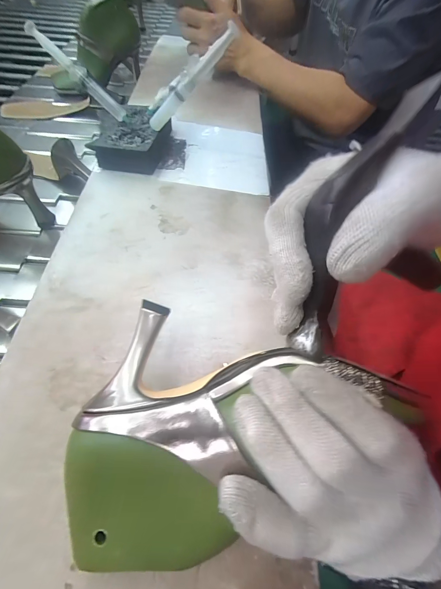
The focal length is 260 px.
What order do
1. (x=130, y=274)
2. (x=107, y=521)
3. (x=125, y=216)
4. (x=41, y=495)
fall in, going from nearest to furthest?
1. (x=107, y=521)
2. (x=41, y=495)
3. (x=130, y=274)
4. (x=125, y=216)

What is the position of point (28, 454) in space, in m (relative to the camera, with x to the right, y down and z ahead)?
(-0.136, 0.114, 0.186)

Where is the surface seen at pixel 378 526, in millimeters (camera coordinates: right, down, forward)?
(85, 124, 140)

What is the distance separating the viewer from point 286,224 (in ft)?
0.493

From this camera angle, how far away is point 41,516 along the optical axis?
6.66 inches

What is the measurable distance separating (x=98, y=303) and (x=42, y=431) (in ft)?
0.365

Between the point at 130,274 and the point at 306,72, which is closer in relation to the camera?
the point at 130,274

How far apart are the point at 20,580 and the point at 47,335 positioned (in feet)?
0.520

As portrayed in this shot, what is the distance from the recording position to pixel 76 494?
0.152 meters

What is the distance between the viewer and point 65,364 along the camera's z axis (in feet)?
0.726

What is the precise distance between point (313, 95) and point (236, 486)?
62.9cm

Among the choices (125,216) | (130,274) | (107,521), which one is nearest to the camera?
(107,521)

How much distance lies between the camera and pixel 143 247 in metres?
0.297

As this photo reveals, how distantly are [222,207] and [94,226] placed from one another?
0.528 feet

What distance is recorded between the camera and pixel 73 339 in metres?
0.234

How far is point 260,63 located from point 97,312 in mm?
577

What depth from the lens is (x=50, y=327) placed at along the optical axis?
238mm

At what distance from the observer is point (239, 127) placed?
0.482m

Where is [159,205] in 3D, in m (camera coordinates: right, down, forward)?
(-0.078, -0.114, 0.336)

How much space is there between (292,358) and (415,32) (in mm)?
597

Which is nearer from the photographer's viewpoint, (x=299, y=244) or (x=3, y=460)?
(x=299, y=244)

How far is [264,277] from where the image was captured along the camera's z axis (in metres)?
0.285

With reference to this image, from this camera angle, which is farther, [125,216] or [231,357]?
[125,216]
